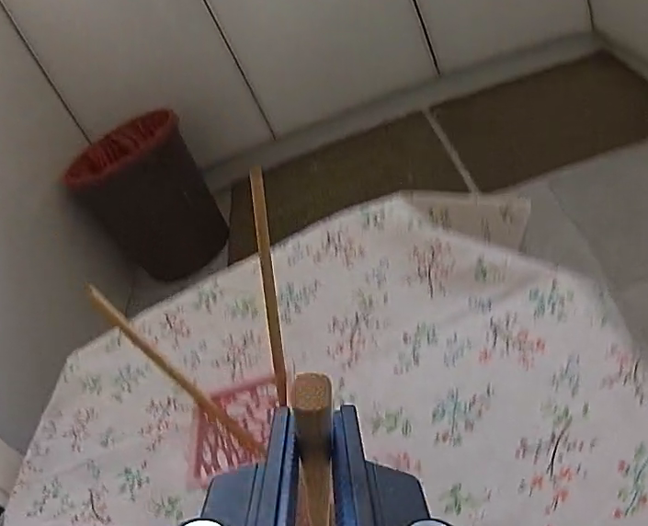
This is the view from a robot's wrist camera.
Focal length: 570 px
Estimate how far from the lens point 563,385 is. A rough figure will do.

39 centimetres

Which is the more distant of point 474,486 and point 341,18?

point 341,18

Estimate how far from the lens point 96,234 is. A rough figure will do.

117 centimetres

whats closer to the camera point 460,48 or point 463,428

point 463,428

How far is point 563,385 located from point 474,486? A rough figure will do.

10 centimetres

Please verify whether the lens is less than 70 centimetres from point 490,446.

yes

Distance of point 341,18 relative to point 463,428? A rough figure will do.

97 centimetres

